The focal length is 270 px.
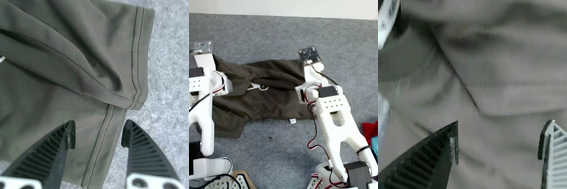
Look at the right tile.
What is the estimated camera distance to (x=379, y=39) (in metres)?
0.160

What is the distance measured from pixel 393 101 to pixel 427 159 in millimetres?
77

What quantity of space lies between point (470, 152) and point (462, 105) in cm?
3.5

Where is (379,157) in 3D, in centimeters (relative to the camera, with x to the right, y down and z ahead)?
(-6.2, 4.2, 18.1)

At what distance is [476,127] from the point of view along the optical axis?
0.528 feet

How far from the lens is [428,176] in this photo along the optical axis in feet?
0.315

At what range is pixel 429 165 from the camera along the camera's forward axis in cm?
10.2

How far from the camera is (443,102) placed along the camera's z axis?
15.6cm

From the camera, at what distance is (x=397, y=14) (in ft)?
0.522

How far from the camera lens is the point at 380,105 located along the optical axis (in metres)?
0.174

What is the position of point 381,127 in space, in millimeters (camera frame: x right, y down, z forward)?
(-59, 21, 177)

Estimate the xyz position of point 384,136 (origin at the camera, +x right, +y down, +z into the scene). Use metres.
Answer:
(-0.058, 0.027, 0.178)

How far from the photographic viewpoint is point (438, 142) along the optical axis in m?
0.115

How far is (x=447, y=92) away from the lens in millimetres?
156
